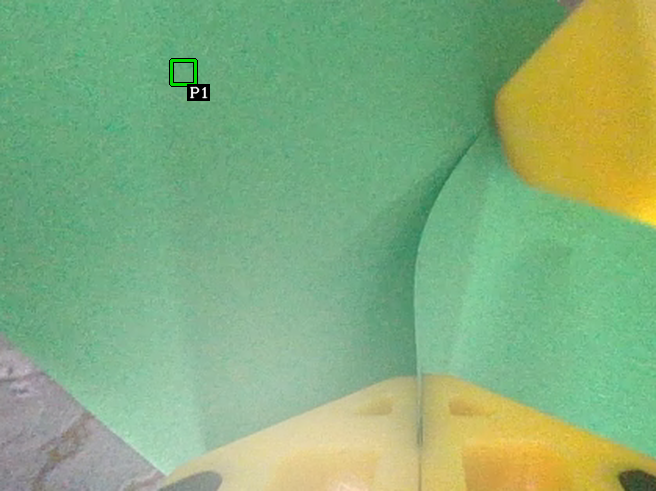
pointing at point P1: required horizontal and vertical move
Go 31 mm left and 50 mm up.
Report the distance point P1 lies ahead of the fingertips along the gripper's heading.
Still 10 mm.
